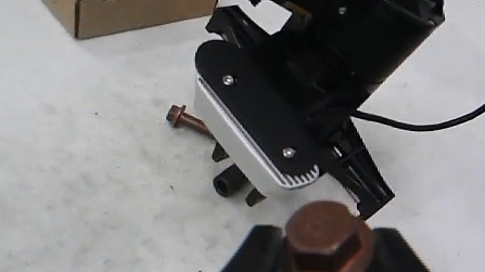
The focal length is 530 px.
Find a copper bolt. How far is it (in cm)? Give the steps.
Pixel: (330, 244)
Opposite edges: (285, 248), (373, 248)
Span in the image = 373 − 285 = 88 px
True span ≈ 1.7 cm
Distance = focal length × true span ÷ span in the image = 530 × 1.7 ÷ 88 = 10.2 cm
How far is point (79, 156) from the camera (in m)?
0.379
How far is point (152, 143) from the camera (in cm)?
40.9
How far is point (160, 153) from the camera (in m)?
0.405
